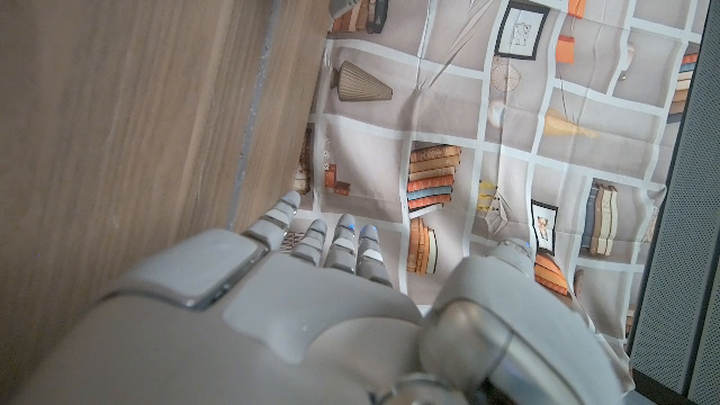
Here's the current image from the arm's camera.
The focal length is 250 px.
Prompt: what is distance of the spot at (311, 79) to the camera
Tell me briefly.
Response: The distance from the camera to the spot at (311, 79) is 47.1 cm.

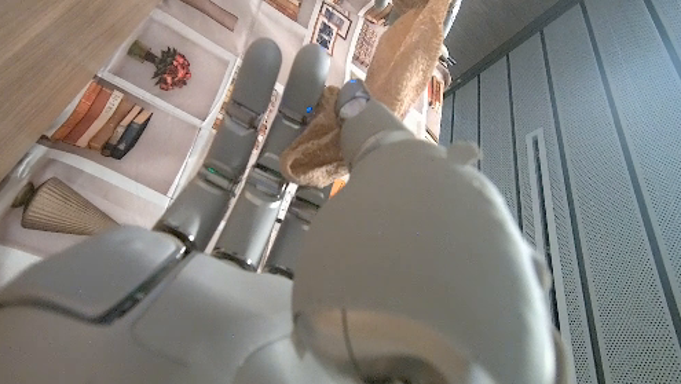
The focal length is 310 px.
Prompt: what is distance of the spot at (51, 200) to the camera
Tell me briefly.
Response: The distance from the camera to the spot at (51, 200) is 40.6 cm.

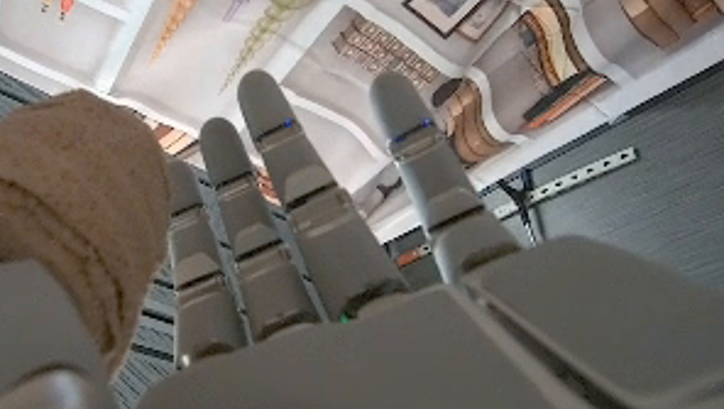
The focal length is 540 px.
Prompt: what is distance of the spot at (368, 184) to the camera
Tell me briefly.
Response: The distance from the camera to the spot at (368, 184) is 93.9 cm.

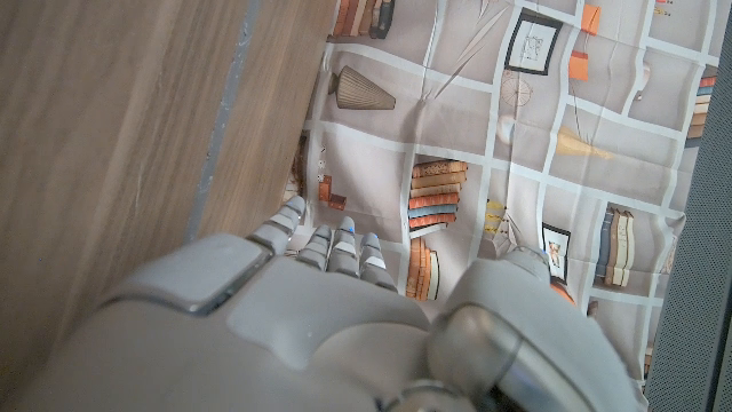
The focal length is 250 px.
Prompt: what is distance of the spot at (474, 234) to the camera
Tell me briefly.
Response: The distance from the camera to the spot at (474, 234) is 51.6 cm.

